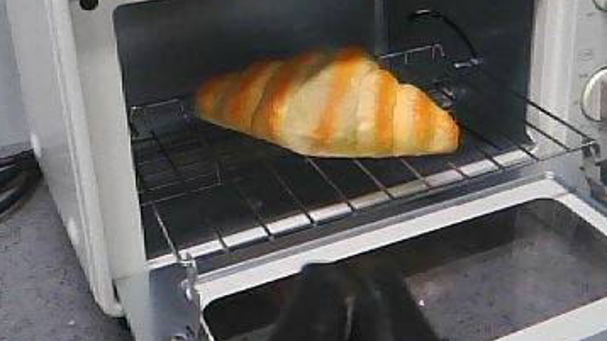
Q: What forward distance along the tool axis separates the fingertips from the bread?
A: ~12.6 inches
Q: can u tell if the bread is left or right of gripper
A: left
